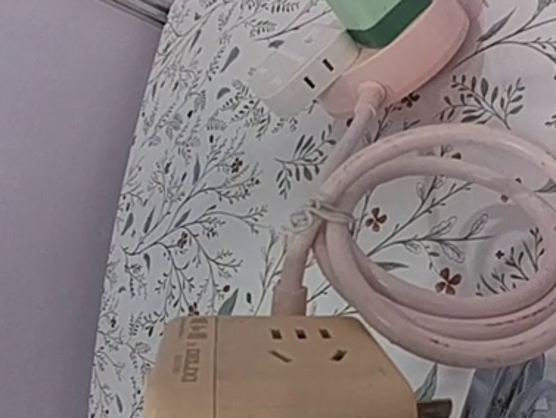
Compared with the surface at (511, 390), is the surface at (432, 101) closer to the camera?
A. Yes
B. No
B
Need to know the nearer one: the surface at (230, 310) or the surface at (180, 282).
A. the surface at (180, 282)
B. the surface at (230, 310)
B
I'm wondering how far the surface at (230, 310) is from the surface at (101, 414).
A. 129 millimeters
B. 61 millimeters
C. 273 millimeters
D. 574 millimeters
C
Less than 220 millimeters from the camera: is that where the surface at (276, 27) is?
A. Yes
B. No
B
